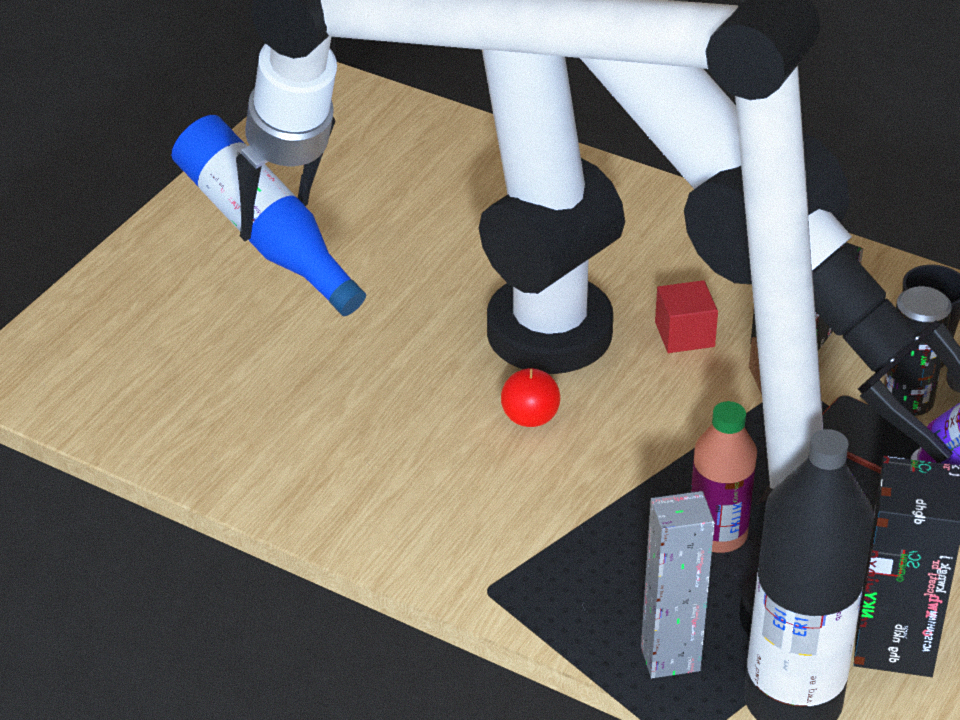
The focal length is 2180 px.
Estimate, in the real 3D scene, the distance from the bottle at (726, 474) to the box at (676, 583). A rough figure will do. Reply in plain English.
I get 16 cm.
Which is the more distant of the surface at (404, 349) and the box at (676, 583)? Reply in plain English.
The surface at (404, 349), by depth.
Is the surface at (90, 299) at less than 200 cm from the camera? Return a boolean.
False
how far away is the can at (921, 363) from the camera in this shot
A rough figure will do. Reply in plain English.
Looks like 216 cm.
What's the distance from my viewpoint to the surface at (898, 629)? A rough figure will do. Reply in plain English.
About 192 cm from the camera.
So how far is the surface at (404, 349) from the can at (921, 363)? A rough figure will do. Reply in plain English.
About 53 cm, straight-line.
